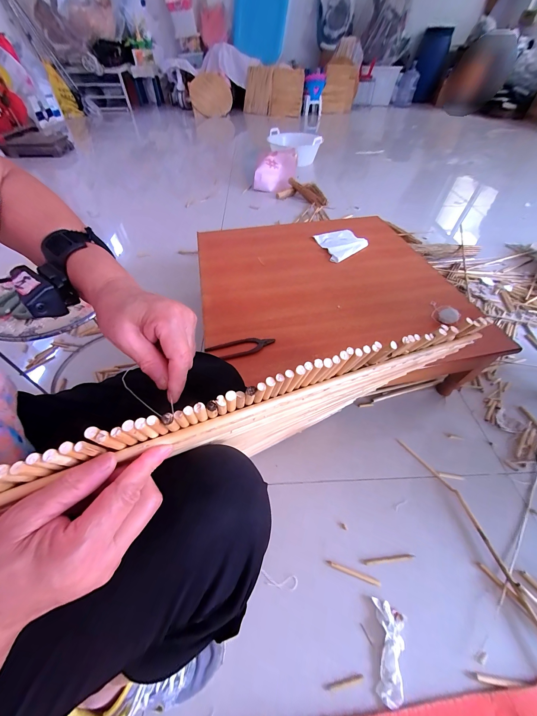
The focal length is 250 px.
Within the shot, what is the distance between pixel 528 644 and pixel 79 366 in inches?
48.82

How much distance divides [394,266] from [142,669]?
904mm

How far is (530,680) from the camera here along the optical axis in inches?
15.99

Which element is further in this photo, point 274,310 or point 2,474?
point 274,310

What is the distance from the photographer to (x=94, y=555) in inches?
5.91

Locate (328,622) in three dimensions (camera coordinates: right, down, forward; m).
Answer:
(0.110, 0.482, 0.459)

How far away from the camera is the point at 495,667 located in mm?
417

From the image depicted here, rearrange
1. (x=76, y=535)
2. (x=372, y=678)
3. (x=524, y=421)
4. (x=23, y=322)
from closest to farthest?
(x=76, y=535) → (x=372, y=678) → (x=23, y=322) → (x=524, y=421)

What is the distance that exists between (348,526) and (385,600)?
4.84 inches

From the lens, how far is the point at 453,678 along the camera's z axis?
1.351 ft

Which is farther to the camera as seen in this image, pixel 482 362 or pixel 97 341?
pixel 97 341

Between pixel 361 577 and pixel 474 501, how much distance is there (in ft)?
1.032

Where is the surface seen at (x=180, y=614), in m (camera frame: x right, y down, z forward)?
(-0.066, 0.193, 0.190)

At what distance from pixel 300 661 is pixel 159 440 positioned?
1.738ft

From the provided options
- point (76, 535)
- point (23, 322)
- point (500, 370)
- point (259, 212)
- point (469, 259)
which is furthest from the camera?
point (259, 212)

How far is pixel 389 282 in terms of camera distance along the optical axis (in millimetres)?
701

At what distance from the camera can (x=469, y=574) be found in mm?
491

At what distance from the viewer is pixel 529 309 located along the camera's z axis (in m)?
0.963

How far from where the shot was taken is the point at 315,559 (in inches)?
20.09

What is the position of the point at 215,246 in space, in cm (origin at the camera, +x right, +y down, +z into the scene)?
(-17.6, -36.5, 82.8)

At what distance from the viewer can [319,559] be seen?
0.510 metres

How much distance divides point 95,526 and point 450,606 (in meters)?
0.650

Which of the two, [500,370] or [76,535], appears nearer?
[76,535]
